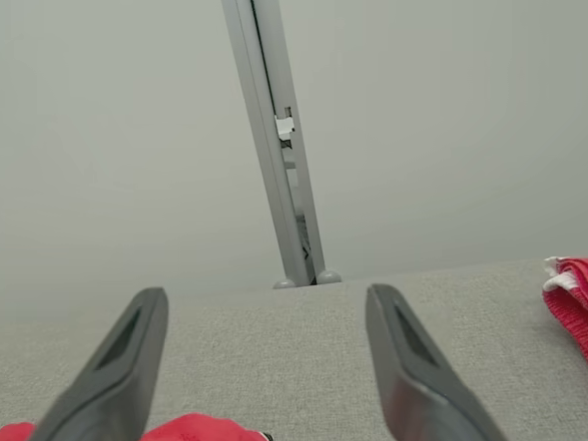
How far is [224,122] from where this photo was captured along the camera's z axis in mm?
669

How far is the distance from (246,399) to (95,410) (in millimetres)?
271

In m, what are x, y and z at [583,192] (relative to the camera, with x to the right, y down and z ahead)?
(0.383, -0.037, 0.672)

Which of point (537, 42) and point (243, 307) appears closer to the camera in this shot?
point (243, 307)

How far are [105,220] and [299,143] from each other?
1.049 ft

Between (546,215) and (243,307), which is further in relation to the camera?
(546,215)

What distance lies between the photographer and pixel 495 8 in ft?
1.951

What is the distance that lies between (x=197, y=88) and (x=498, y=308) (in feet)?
1.516

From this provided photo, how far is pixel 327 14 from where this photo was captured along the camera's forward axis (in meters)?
0.609

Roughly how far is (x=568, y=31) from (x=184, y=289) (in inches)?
24.83

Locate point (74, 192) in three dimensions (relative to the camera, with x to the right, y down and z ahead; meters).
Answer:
(-0.330, -0.042, 0.708)

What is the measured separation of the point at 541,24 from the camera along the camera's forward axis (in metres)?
0.597

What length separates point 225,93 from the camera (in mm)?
652

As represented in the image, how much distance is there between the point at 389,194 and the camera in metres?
0.698

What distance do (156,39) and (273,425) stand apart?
51.2 cm

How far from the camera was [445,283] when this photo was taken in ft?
1.420

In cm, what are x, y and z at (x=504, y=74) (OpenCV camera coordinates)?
(26.0, -18.2, 62.2)

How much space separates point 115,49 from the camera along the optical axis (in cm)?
62.6

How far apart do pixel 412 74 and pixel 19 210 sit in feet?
1.982

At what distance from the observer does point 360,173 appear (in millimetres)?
689
